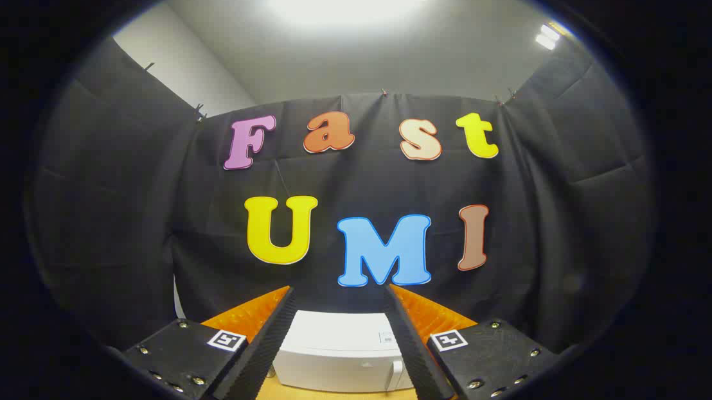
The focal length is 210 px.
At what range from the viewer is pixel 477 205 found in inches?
29.24

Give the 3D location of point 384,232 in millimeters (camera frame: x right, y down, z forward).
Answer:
(102, 132, 732)

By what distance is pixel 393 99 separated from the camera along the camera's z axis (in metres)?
0.91

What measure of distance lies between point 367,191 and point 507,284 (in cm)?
76.3

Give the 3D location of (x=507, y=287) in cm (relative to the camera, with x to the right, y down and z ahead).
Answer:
(66.4, 42.1, 65.1)

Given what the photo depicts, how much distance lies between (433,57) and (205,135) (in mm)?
2082

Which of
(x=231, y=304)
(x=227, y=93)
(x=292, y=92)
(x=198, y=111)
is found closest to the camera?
(x=231, y=304)

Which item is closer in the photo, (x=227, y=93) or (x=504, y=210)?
(x=504, y=210)

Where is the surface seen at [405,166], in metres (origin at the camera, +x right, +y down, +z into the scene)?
(0.192, -0.149, 0.796)

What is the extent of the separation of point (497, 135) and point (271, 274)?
1.25 meters

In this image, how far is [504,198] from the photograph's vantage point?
743 mm

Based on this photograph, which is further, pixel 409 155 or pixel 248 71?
pixel 248 71

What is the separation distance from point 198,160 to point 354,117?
2.672 feet

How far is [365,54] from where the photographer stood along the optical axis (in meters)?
1.53

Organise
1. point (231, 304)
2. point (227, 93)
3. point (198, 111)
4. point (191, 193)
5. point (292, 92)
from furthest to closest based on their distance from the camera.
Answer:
point (292, 92) > point (227, 93) > point (198, 111) > point (191, 193) > point (231, 304)

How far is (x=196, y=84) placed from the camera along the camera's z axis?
1114 millimetres

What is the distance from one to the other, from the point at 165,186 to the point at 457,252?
1.32m

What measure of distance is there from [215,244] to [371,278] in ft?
2.16

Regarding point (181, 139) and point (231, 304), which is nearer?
point (231, 304)

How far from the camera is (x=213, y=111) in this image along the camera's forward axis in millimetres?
1403

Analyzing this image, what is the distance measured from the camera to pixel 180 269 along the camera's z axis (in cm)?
68.5

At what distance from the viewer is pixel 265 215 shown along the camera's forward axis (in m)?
0.76

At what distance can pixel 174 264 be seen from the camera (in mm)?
687
